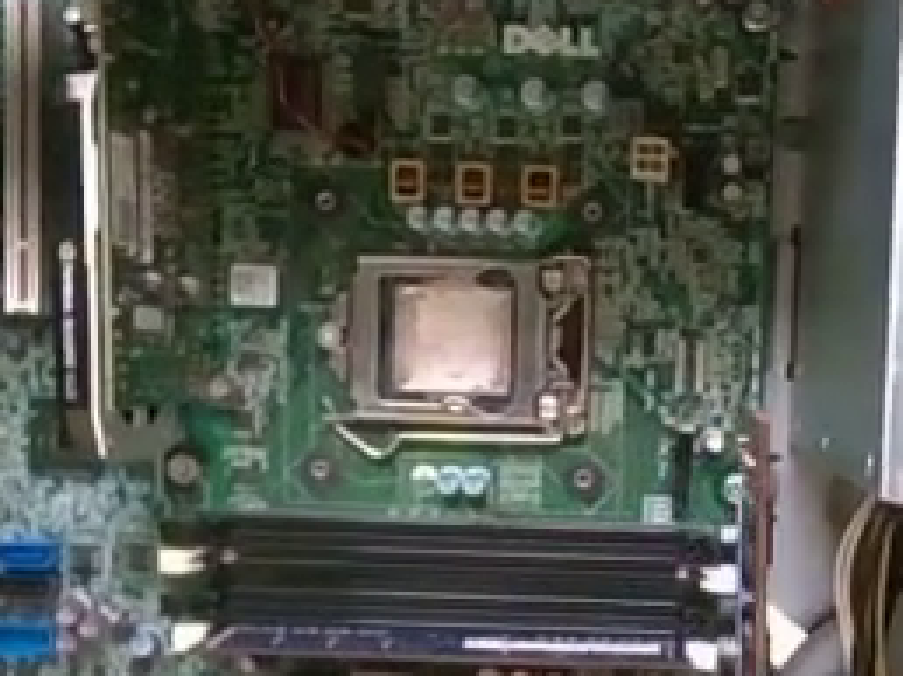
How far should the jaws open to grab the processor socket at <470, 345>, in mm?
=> 48 mm
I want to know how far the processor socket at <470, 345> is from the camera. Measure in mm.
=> 387 mm
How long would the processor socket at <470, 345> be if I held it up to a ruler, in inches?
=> 2.7 in
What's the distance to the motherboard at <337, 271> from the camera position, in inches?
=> 15.4 in
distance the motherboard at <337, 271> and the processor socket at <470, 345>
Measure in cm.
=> 4.4 cm
